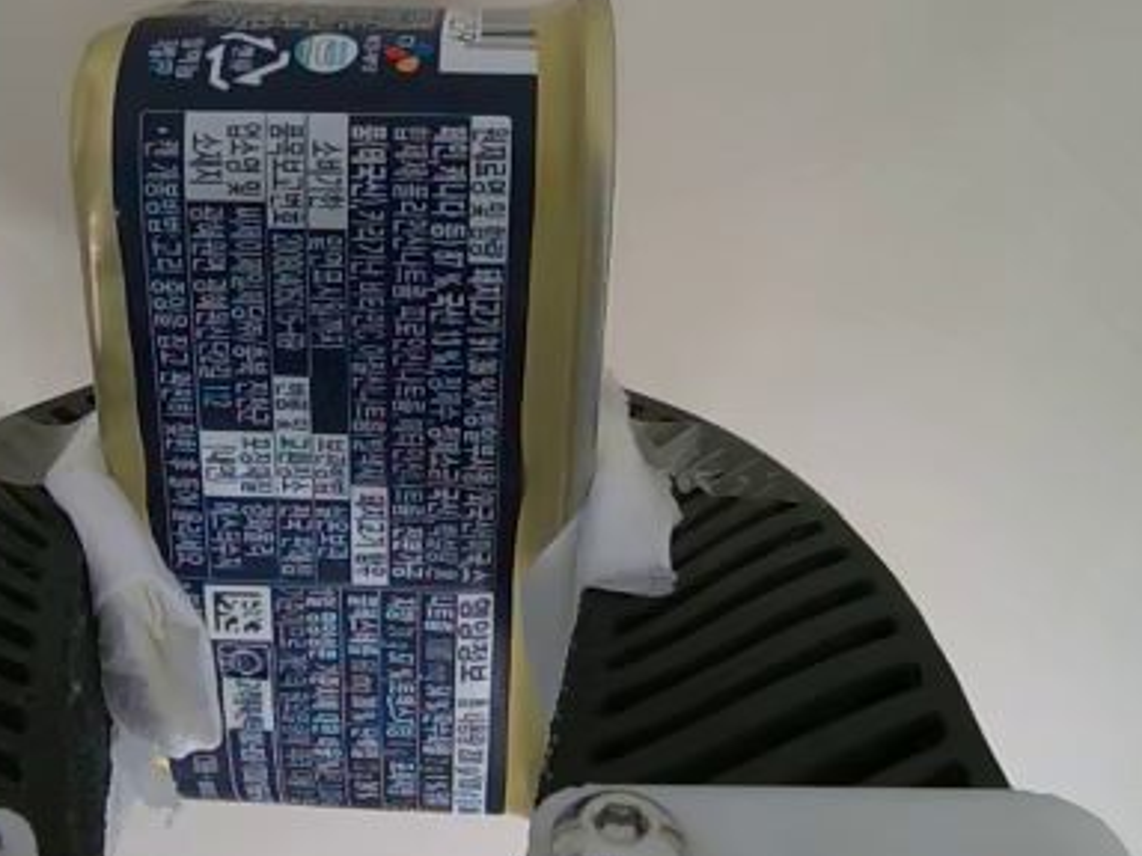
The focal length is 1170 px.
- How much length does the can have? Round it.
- approx. 8 centimetres
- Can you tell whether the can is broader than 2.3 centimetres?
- yes
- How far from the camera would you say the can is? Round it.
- approx. 10 centimetres
